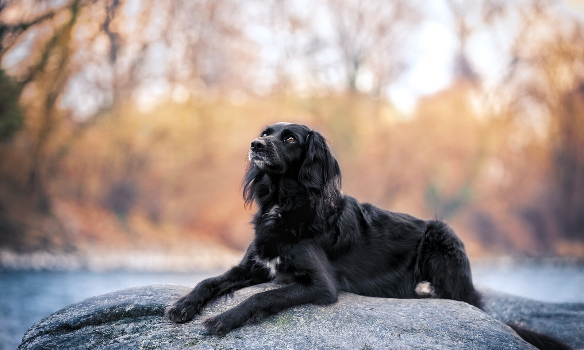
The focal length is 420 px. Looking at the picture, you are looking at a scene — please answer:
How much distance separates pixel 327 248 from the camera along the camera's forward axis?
3521 millimetres

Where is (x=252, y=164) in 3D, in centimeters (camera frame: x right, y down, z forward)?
(-36, -10, 382)

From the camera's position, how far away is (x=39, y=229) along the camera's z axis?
45.5 ft

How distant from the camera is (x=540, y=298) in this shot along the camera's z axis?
10.1m

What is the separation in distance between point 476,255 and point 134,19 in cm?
1836

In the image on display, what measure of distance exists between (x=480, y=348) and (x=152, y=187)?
684 inches

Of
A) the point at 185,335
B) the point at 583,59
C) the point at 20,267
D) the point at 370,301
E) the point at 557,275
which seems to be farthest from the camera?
the point at 583,59

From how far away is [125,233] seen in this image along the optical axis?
54.7 feet

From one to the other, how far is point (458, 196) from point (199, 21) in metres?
15.7

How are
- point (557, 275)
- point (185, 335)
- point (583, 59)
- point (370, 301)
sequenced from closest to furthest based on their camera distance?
point (185, 335) → point (370, 301) → point (557, 275) → point (583, 59)

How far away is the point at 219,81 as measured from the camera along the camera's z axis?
20734 mm

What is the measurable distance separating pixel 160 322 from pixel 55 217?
46.6 ft

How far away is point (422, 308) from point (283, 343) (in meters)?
1.32

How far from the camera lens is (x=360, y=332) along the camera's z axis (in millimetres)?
2957

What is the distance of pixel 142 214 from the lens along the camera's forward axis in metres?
18.0

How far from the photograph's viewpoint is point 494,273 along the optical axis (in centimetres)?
1584

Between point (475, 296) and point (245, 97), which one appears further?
point (245, 97)

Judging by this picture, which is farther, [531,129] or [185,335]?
[531,129]

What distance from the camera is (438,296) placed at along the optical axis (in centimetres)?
388

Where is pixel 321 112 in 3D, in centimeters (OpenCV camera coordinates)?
(152, -330, 2183)

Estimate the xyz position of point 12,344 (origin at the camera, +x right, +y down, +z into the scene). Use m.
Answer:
(-3.98, 2.41, 5.93)

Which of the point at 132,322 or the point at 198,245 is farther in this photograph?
the point at 198,245

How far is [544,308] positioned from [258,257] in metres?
3.42
